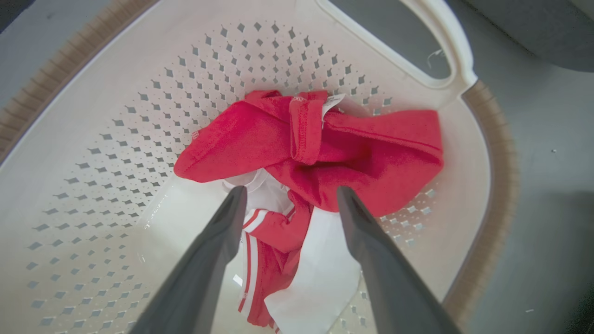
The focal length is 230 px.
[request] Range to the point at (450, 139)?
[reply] 5.1 inches
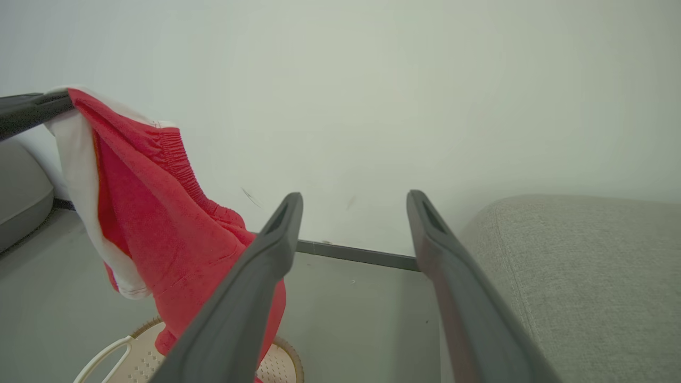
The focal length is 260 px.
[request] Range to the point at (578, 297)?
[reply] 8.1 inches
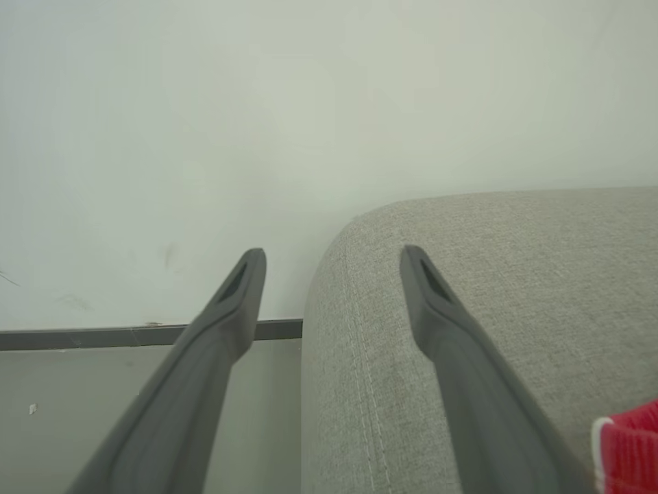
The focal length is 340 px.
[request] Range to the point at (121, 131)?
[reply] 13.9 inches
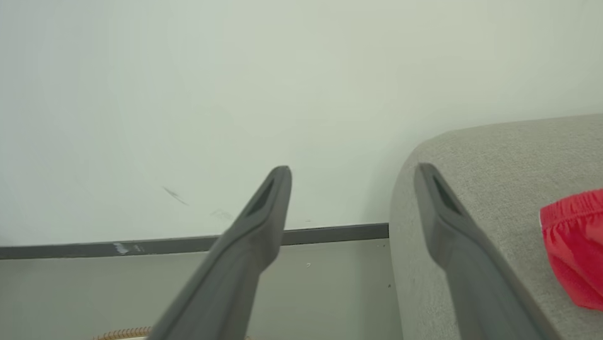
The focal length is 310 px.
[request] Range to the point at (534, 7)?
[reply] 15.5 inches
